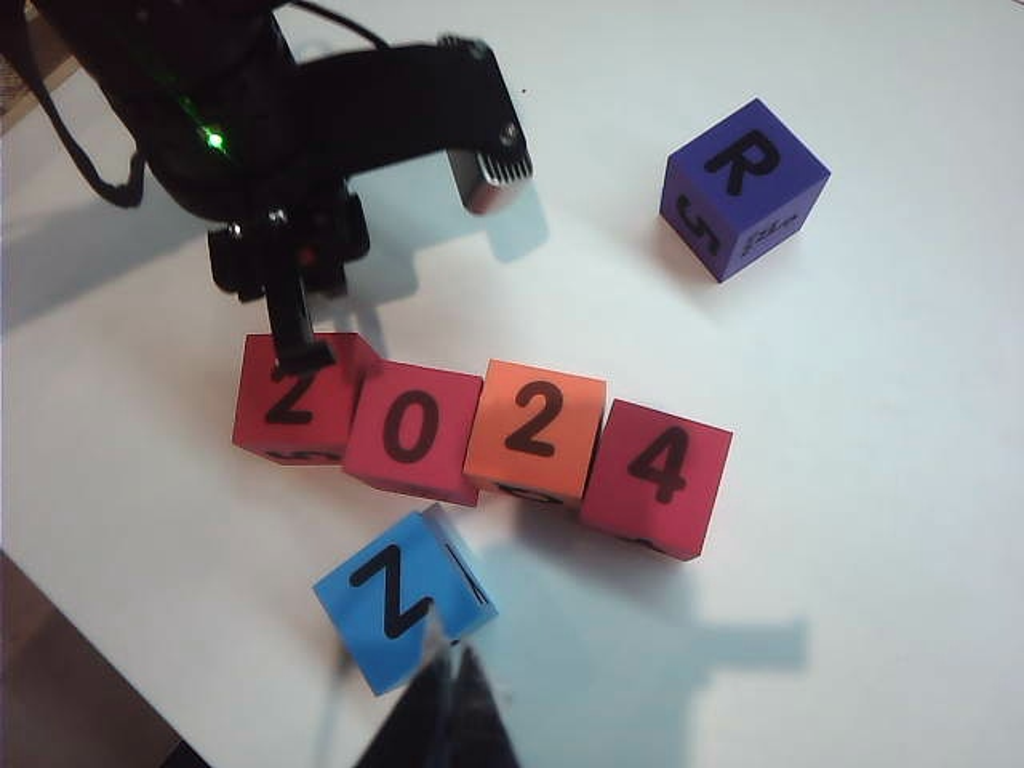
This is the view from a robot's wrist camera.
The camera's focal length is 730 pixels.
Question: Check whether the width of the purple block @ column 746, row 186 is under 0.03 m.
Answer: No

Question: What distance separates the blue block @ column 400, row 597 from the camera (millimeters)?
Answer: 285 mm

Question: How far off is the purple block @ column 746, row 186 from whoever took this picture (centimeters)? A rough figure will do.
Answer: 32 cm

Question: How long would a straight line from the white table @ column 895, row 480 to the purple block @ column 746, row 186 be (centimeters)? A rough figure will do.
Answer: 15 cm

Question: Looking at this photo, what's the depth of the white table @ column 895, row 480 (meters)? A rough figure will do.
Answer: 0.33 m

